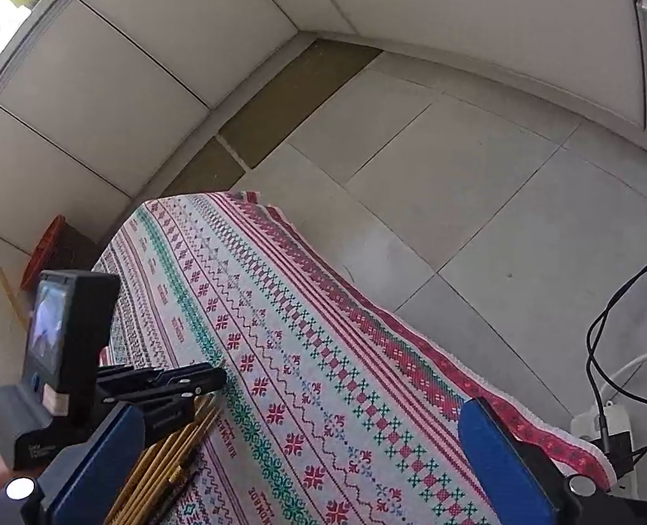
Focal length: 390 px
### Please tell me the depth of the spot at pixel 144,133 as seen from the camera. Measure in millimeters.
approx. 1119 millimeters

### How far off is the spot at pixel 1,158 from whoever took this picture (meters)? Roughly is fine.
approx. 0.90 meters

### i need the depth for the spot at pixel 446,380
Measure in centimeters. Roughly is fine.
approx. 23 centimeters

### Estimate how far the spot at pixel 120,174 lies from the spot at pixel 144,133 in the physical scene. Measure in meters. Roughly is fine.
approx. 0.16 meters

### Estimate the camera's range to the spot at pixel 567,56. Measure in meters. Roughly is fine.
approx. 0.39 meters

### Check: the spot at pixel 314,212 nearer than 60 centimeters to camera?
no

